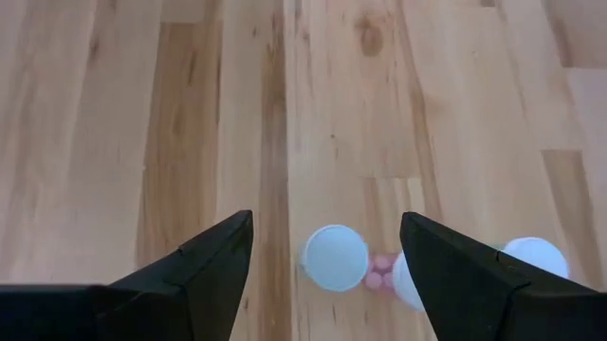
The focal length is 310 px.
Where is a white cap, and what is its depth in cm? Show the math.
Location: (334, 260)
Endpoints: (309, 240), (363, 276)
Apparent size = sqrt((363 - 309)^2 + (276 - 240)^2) = 65 px
Actual size ≈ 2.6 cm
Distance = focal length * actual size / apparent size = 310 * 2.6 / 65 = 12.4 cm
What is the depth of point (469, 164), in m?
0.208
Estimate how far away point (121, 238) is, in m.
0.172
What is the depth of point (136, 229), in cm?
17.4
